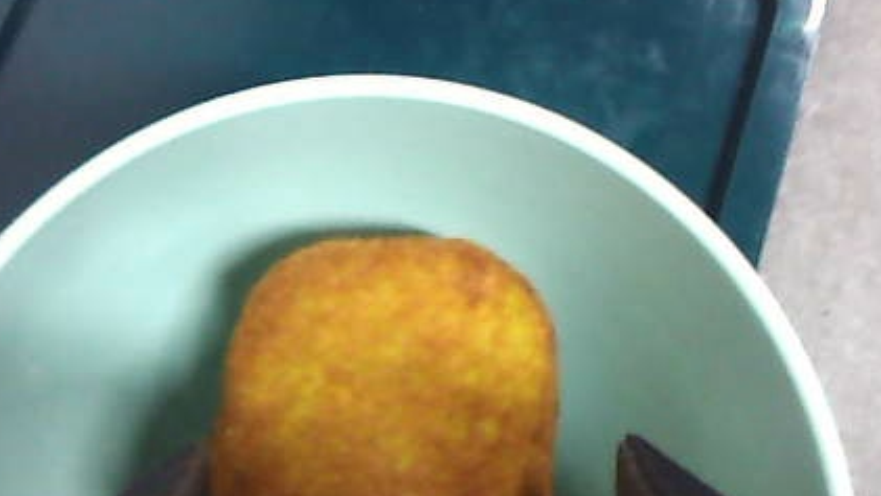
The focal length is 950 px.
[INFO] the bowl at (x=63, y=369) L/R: left
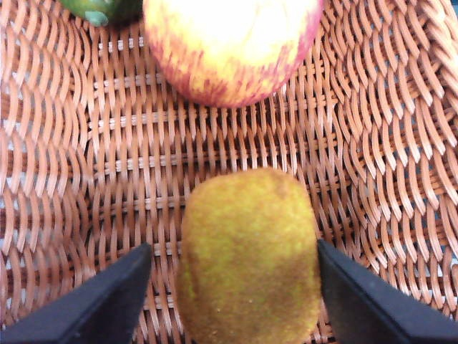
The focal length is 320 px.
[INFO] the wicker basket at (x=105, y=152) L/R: left
